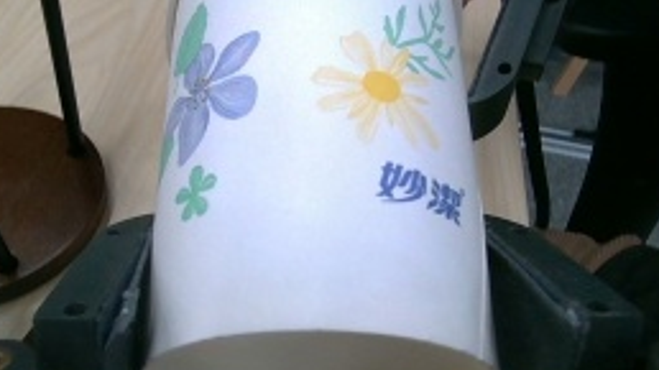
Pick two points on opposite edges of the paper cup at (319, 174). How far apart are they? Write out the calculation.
True span ≈ 4.6 cm
Endpoints: (162, 174), (473, 174)
Span in pixels = 473 - 162 = 311 px
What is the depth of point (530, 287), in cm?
7.5
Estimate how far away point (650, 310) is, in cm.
27.2
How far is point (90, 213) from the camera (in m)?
0.227
